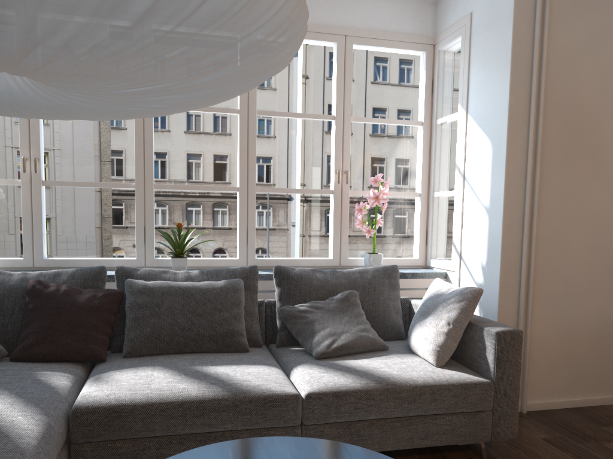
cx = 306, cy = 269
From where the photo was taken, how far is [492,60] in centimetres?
322

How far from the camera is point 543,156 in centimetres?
316

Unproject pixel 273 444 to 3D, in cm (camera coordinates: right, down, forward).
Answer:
(-10, 54, 163)

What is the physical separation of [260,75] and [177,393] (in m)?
1.45

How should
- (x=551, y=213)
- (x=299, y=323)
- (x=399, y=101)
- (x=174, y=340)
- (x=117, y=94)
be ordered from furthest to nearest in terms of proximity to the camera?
1. (x=399, y=101)
2. (x=551, y=213)
3. (x=299, y=323)
4. (x=174, y=340)
5. (x=117, y=94)

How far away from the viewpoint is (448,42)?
3733 millimetres

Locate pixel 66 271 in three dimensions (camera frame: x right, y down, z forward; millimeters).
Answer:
(-1335, 13, 2941)

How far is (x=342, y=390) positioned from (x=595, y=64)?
2.51 metres

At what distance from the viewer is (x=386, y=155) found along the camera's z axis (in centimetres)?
5241

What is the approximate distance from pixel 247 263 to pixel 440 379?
1.71m

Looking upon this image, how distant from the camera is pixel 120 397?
220cm

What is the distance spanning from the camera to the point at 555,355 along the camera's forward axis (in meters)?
3.32

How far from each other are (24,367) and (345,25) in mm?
2996

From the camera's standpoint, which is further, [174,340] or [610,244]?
[610,244]

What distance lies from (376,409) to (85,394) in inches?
50.0

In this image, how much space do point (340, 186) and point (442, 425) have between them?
6.37 feet

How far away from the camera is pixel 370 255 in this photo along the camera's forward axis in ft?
12.3

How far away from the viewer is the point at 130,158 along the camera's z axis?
185 feet

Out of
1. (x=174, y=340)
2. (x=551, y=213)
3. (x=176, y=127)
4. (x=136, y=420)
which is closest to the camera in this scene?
(x=136, y=420)

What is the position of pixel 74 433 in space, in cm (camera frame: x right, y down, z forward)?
(-92, 65, 211)

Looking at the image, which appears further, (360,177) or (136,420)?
(360,177)

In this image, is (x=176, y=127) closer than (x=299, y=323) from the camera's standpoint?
No

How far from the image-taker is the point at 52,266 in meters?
3.44
